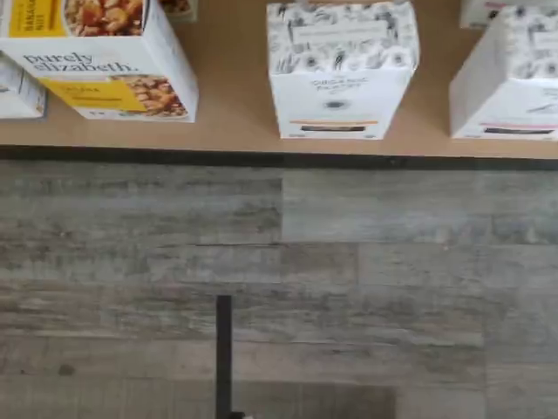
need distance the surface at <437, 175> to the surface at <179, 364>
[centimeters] about 40.3 centimeters
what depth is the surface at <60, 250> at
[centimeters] about 68.3 centimeters
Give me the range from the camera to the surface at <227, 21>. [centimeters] about 64.3 centimeters
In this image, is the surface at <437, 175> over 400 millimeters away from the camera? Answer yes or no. yes
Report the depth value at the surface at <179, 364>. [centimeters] about 65.4 centimeters
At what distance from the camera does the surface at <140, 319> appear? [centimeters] about 66.4 centimeters
